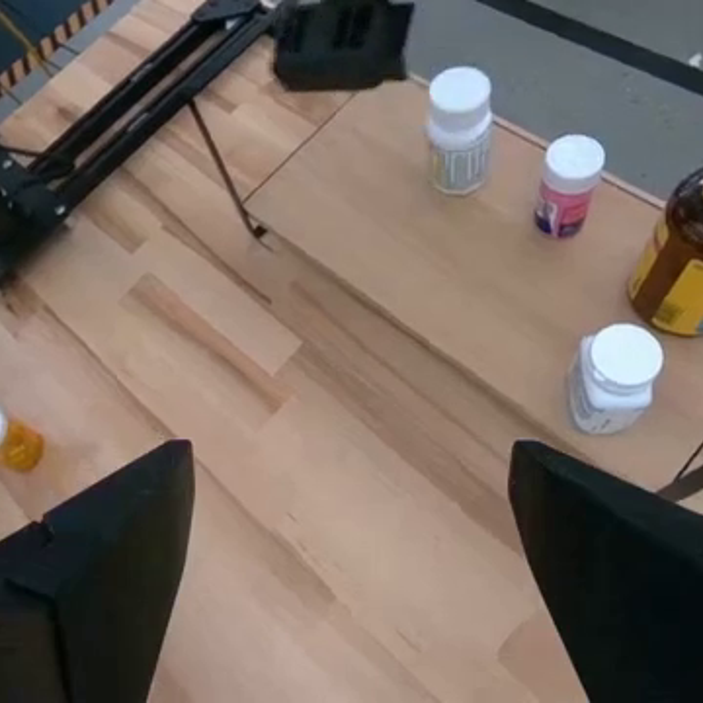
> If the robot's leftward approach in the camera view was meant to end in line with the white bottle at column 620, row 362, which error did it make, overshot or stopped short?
overshot
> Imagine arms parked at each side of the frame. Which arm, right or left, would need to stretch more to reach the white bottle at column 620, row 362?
left
